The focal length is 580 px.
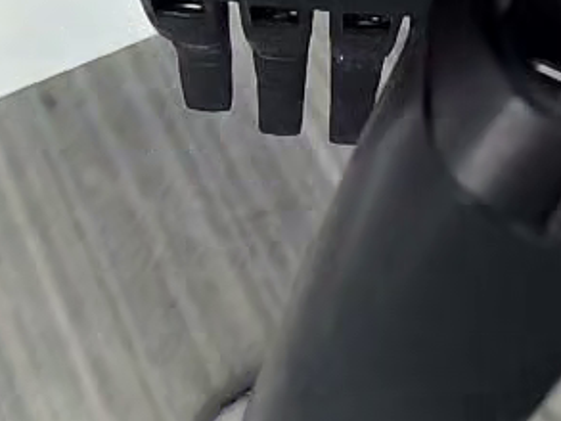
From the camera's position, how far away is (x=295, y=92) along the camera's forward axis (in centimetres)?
15.8

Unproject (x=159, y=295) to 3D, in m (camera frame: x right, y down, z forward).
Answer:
(-0.126, 0.089, 0.667)

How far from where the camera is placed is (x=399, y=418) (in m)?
0.074

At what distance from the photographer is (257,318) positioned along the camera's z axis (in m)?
0.652

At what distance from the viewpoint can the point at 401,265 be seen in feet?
0.198

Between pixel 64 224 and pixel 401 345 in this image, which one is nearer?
pixel 401 345

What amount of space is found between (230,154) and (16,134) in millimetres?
245

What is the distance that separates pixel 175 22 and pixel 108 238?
0.597 metres

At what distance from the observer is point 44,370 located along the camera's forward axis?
0.662m

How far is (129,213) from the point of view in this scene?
688 millimetres

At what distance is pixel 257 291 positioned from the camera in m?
0.657

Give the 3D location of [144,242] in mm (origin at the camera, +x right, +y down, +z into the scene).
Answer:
(-146, 32, 680)

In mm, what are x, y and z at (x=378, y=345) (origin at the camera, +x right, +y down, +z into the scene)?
(11, 15, 68)

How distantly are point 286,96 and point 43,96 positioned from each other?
0.638 meters

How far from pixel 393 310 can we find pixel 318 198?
2.000 ft

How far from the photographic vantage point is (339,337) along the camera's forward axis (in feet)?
0.233

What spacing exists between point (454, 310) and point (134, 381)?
63.4cm

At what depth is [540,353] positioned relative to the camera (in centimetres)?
6.1

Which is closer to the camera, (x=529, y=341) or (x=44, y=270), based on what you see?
(x=529, y=341)

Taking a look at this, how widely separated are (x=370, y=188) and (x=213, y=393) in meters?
0.615

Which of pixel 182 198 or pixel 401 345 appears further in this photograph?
pixel 182 198
